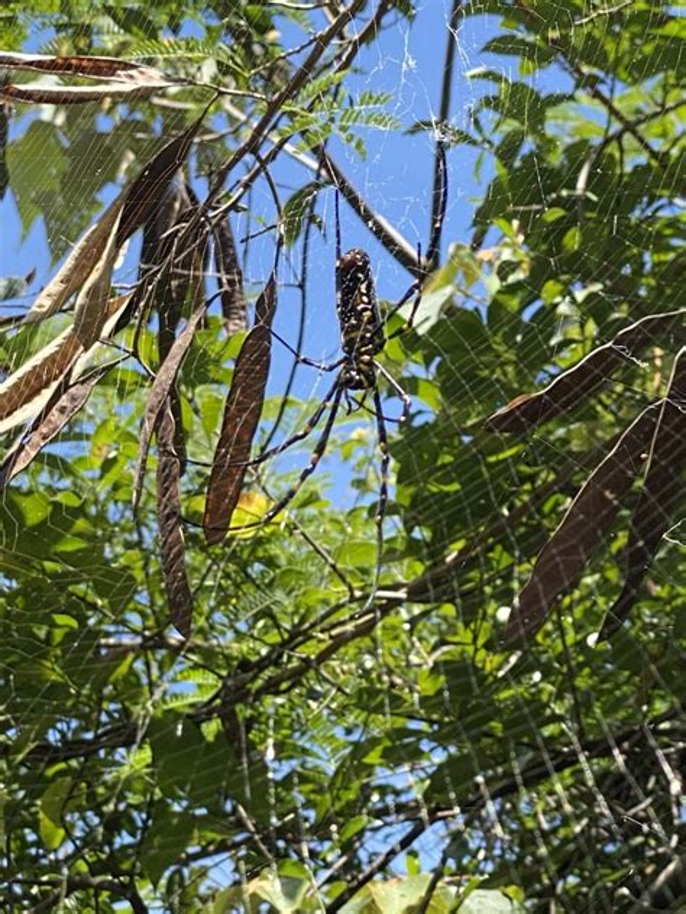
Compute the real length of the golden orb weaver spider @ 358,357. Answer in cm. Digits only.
12

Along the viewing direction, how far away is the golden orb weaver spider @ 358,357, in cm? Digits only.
51

